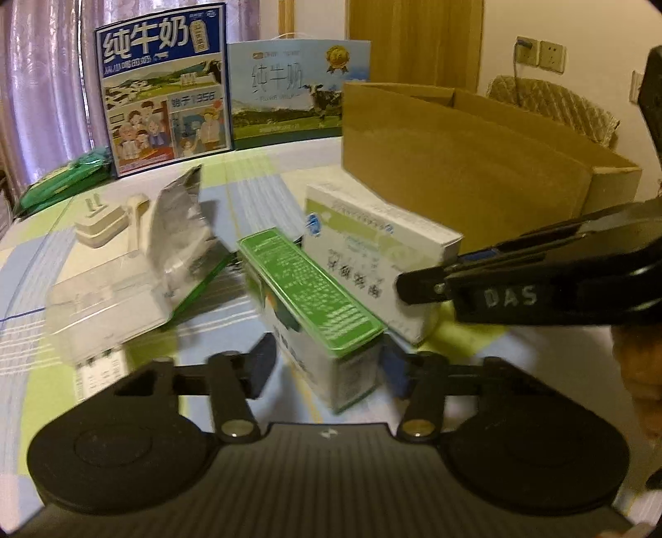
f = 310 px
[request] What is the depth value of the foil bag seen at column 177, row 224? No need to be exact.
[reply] 0.22 m
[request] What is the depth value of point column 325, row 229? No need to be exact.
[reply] 0.22 m
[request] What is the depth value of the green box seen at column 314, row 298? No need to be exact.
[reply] 0.15 m
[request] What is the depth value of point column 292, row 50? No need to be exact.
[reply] 0.44 m
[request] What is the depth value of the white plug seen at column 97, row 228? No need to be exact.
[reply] 0.28 m
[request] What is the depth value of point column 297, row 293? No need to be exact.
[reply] 0.16 m
